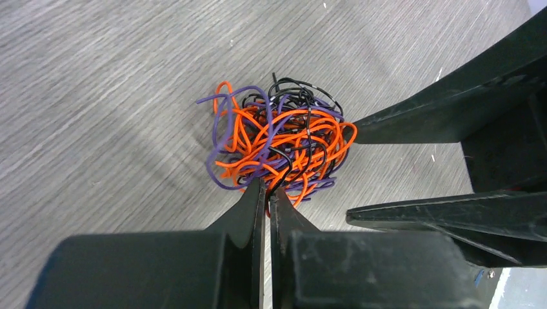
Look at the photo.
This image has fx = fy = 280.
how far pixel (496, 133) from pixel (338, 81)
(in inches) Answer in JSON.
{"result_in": 4.6}
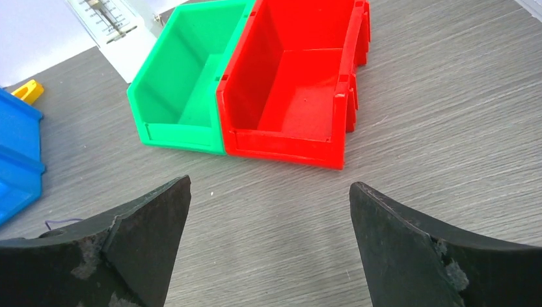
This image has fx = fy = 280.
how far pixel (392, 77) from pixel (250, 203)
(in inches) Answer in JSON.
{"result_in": 8.0}
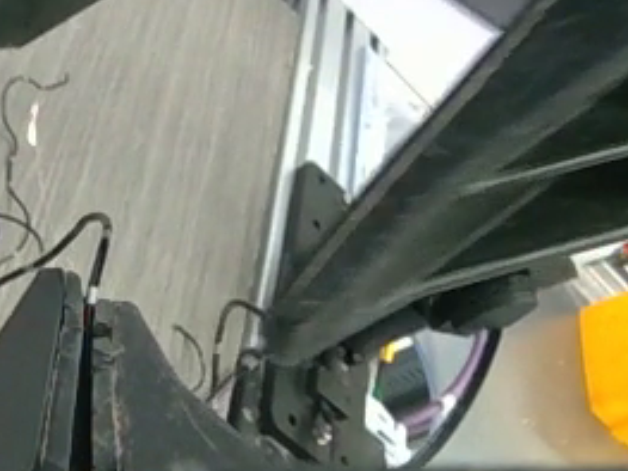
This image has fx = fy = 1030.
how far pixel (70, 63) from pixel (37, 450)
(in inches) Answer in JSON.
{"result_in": 18.0}
